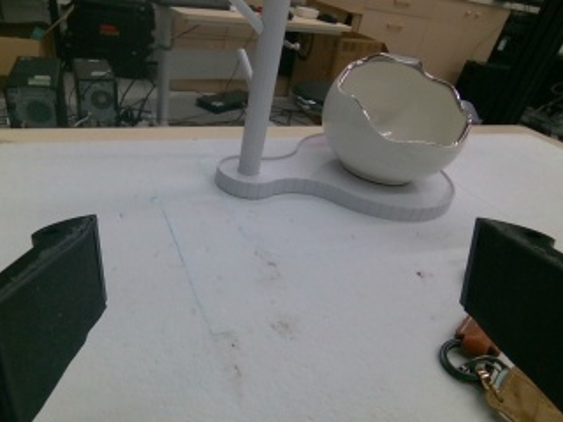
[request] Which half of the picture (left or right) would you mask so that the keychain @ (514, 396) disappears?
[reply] right
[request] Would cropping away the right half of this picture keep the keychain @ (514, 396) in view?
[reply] no
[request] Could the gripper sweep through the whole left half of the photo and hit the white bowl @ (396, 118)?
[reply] no
